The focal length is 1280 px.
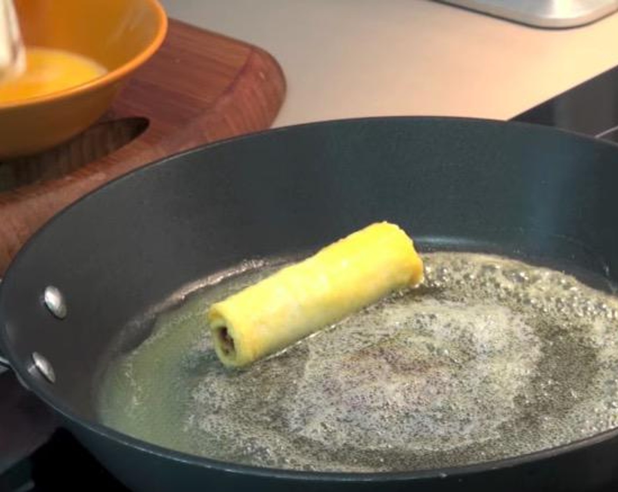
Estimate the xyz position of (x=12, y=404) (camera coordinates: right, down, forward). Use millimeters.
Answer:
(-166, 89, 716)

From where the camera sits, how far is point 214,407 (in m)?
0.70

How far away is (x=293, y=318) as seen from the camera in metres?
0.74

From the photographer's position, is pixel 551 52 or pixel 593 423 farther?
pixel 551 52

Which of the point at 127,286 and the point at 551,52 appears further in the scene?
the point at 551,52

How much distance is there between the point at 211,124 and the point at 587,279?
1.00 feet

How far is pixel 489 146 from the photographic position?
2.72 ft

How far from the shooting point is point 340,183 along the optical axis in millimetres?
853

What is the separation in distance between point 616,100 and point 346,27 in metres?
0.27

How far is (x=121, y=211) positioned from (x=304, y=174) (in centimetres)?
13

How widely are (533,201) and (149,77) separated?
14.1 inches

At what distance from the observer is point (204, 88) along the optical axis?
99 cm

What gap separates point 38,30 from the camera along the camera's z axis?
1012mm

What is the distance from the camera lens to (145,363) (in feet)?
2.45

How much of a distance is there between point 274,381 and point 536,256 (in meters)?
0.21

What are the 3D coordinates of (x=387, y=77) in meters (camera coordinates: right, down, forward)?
(0.07, -0.14, 1.07)

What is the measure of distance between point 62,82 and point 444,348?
392 mm

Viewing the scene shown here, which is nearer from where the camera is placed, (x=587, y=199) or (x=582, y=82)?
(x=587, y=199)

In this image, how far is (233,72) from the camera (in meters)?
1.00

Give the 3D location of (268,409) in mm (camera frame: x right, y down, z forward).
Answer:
(-22, 88, 688)

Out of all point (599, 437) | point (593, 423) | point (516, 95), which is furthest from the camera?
point (516, 95)

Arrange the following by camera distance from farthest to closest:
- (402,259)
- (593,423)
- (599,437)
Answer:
(402,259) → (593,423) → (599,437)

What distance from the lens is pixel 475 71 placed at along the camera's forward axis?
1.07 meters
